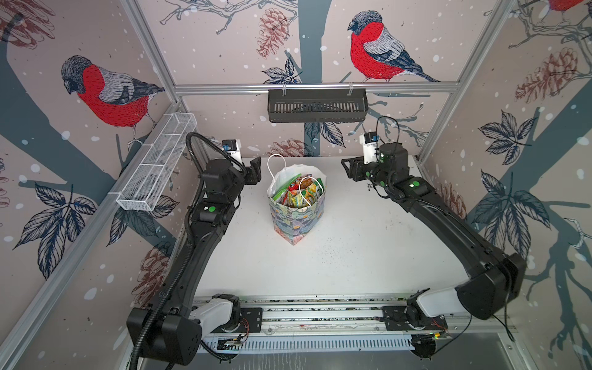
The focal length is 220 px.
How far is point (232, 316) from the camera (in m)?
0.66
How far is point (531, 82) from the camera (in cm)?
63.8
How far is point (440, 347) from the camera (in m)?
0.70
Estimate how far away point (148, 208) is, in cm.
65.7
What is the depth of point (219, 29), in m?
0.81
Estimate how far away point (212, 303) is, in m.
0.60
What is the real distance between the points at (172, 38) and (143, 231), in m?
0.71
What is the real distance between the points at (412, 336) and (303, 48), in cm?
107.7
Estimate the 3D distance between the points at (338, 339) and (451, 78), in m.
1.07
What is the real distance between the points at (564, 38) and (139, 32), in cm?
123.6
